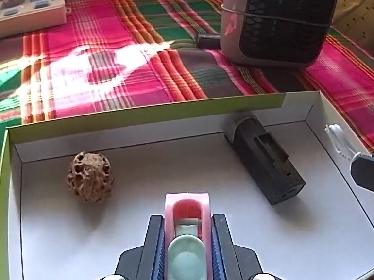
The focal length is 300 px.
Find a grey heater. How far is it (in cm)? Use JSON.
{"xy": [278, 8], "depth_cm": 24.8}
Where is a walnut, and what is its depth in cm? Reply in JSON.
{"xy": [90, 176], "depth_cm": 15.8}
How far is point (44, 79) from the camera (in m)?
0.25
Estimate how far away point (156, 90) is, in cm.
25.7
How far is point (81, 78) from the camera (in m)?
0.26
